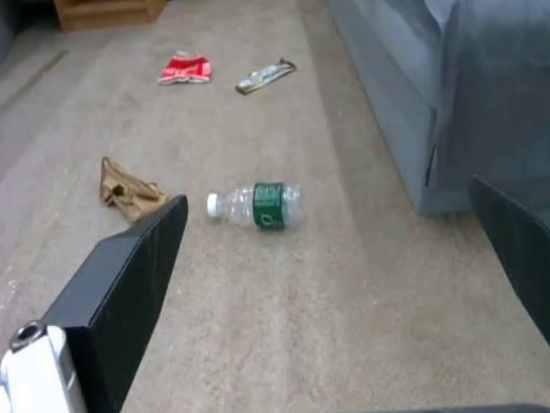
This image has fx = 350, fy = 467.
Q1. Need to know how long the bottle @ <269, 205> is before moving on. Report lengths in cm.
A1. Around 17.6 centimeters.

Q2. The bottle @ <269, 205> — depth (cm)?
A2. Around 62.2 centimeters.

